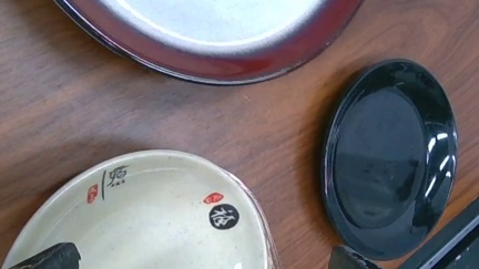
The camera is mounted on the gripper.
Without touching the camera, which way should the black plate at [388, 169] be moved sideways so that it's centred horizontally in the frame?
Left.
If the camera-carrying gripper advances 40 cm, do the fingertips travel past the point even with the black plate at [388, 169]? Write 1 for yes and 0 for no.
1
